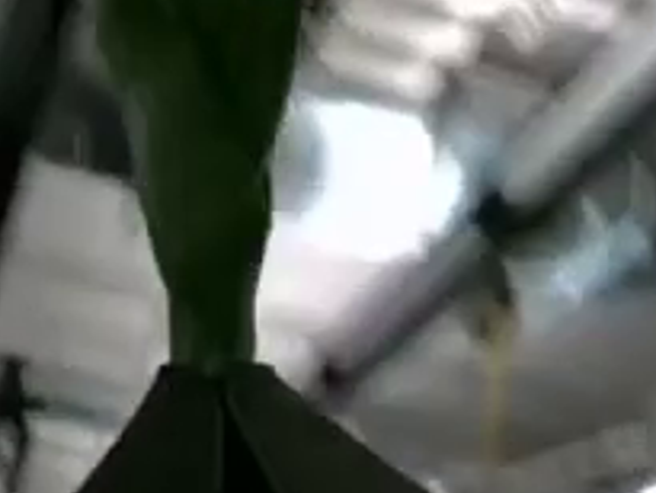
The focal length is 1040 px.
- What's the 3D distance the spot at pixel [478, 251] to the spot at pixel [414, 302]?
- 32 cm.
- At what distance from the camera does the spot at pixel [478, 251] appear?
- 236 cm.
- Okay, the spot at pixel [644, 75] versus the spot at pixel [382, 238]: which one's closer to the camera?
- The spot at pixel [644, 75].
